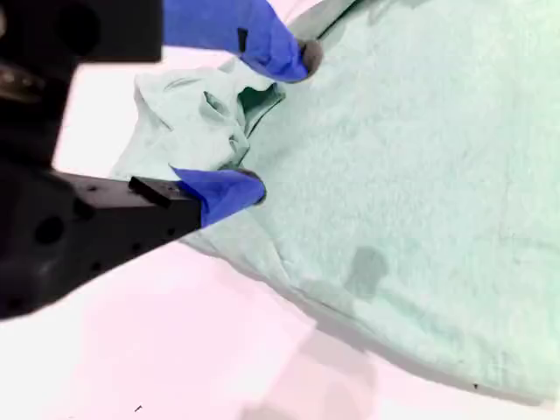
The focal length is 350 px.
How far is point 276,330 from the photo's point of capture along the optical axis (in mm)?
155

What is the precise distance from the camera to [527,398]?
0.326 feet

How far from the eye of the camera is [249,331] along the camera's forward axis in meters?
0.16

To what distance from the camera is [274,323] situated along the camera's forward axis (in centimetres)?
15.7

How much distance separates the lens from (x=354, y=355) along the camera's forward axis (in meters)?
0.13

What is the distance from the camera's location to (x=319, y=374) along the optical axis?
5.41 inches

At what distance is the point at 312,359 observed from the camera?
0.463 ft

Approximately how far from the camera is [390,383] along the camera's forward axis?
4.80 inches
